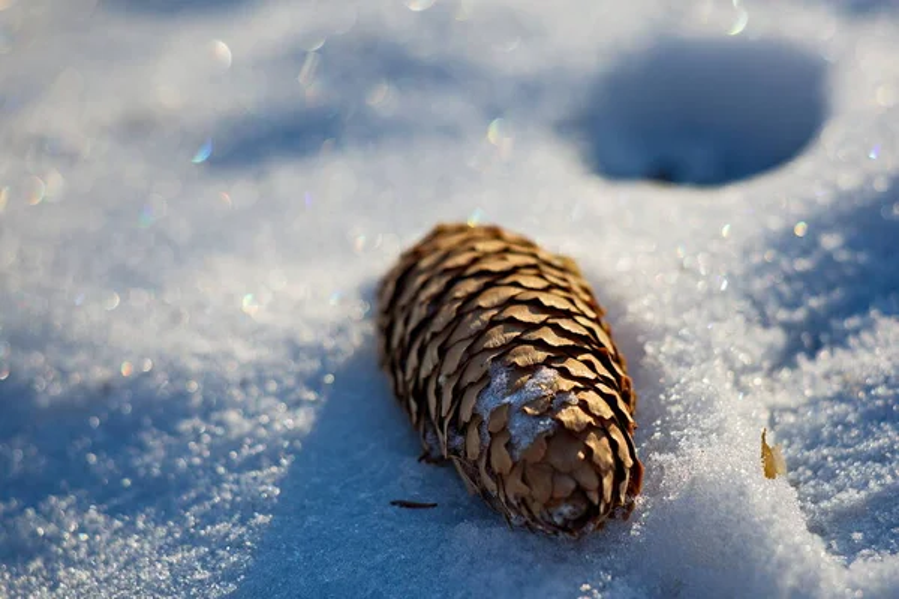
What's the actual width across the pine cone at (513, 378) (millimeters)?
46 mm
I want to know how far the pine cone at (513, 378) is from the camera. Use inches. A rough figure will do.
10 in
